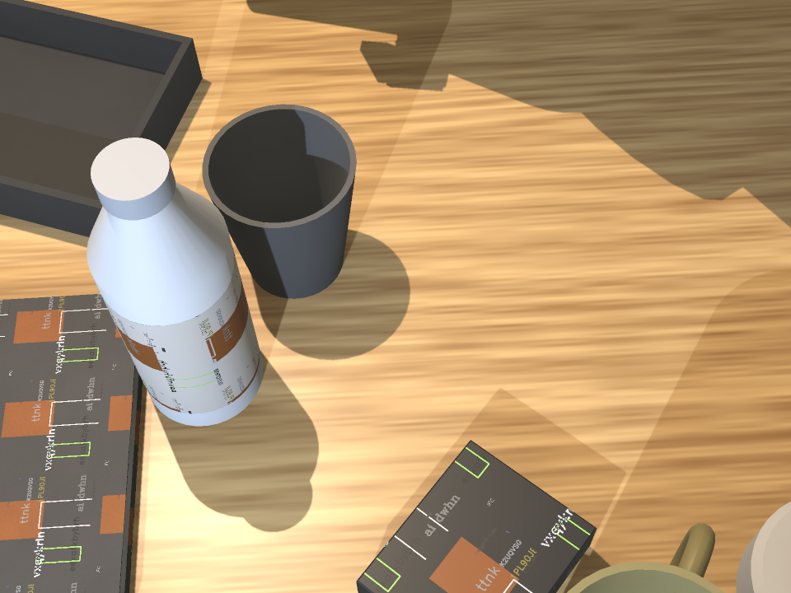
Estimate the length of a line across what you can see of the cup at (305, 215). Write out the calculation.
Real size ≈ 9.8 cm
Opposite edges: (250, 111), (337, 275)
Size in pixels = √((337 - 250)² + (275 - 111)²) = 186 px
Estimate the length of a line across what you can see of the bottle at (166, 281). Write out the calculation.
Real size ≈ 5.8 cm
Opposite edges: (109, 309), (233, 251)
Size in pixels = √((233 - 109)² + (309 - 251)²) = 137 px
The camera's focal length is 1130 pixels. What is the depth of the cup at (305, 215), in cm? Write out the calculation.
Depth = focal length × real size / size in pixels = 1130 × 9.8 / 186 = 59.5 cm
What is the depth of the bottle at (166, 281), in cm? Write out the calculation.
Depth = focal length × real size / size in pixels = 1130 × 5.8 / 137 = 47.8 cm
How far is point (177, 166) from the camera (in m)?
0.65
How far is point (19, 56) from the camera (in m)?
0.69
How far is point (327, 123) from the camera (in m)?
0.56
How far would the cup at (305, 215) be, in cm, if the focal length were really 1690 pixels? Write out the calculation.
Depth = focal length × real size / size in pixels = 1690 × 9.8 / 186 = 89.0 cm
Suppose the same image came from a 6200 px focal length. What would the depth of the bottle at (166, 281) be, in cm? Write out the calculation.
Depth = focal length × real size / size in pixels = 6200 × 5.8 / 137 = 262.5 cm
